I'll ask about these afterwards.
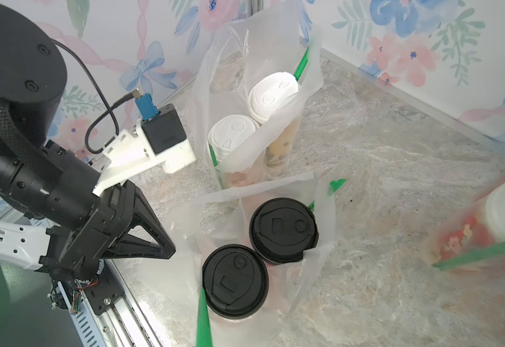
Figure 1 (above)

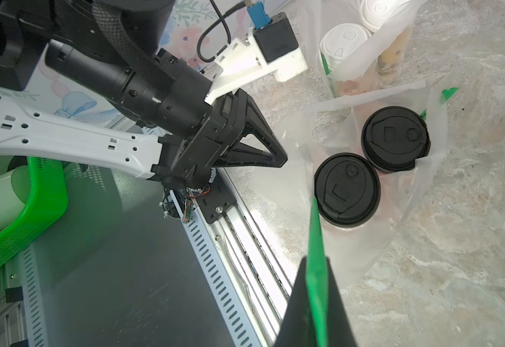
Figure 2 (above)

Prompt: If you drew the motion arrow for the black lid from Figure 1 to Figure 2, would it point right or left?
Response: right

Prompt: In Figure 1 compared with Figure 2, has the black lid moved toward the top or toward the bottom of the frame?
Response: toward the bottom

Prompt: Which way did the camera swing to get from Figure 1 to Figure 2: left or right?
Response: left

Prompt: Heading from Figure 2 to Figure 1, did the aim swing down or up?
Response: up

